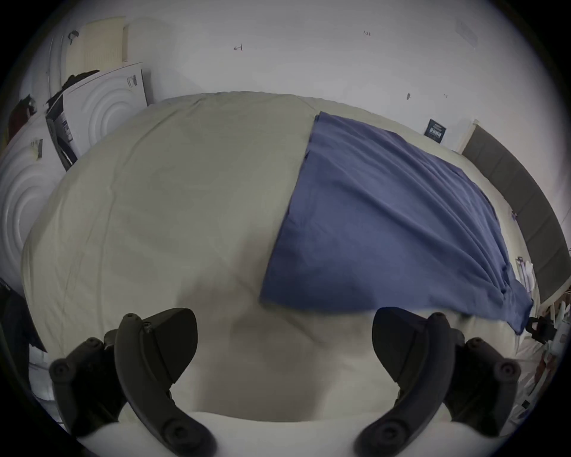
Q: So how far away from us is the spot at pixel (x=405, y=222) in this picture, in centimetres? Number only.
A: 16.8
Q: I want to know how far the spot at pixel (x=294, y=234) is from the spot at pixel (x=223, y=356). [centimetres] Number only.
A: 11.4
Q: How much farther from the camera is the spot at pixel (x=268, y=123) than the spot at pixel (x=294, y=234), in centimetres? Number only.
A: 15.2
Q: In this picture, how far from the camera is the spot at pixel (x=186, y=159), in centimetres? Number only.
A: 21.2
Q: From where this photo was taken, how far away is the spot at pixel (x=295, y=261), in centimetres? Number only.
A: 13.5
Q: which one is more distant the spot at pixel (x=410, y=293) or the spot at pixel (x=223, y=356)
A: spot at pixel (x=410, y=293)
